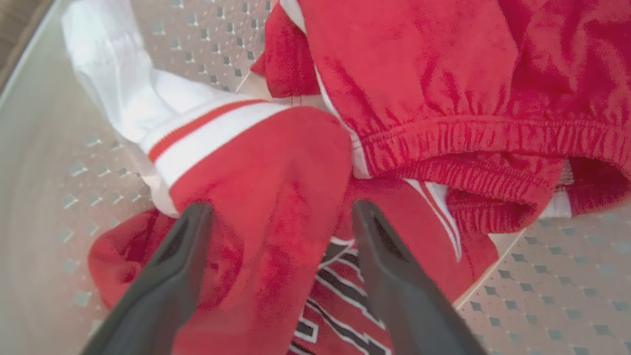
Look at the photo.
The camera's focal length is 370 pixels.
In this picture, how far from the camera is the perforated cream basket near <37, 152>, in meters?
Around 0.126 m.
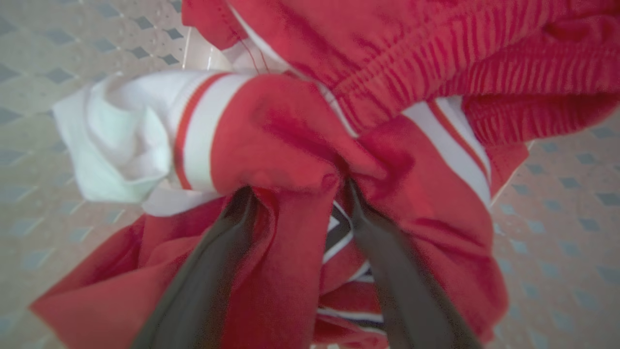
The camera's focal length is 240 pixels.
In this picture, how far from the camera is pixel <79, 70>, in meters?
Around 0.092 m.
